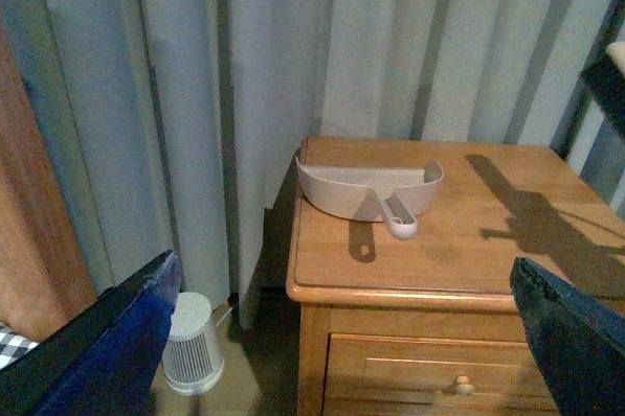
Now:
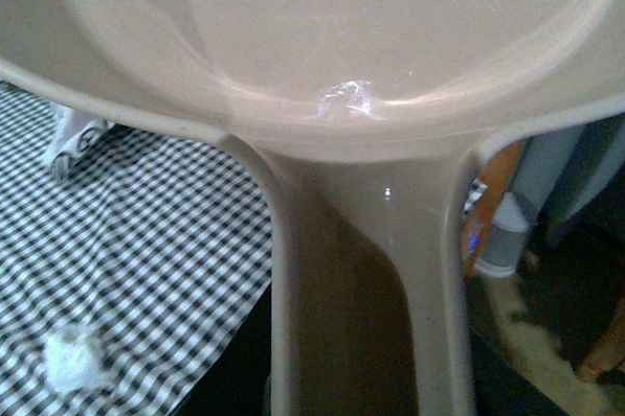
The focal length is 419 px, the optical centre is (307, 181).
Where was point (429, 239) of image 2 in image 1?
moved
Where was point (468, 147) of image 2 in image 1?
moved
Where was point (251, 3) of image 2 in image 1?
out of view
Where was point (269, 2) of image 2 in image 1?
out of view
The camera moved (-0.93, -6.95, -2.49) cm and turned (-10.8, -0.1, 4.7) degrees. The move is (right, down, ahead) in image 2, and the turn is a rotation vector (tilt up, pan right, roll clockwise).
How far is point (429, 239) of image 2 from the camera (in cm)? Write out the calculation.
Same point in image 1: it moved, so can't triangulate
Estimated depth: about 7.0 cm
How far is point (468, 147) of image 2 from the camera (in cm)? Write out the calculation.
Same point in image 1: it moved, so can't triangulate
Estimated depth: about 7.3 cm
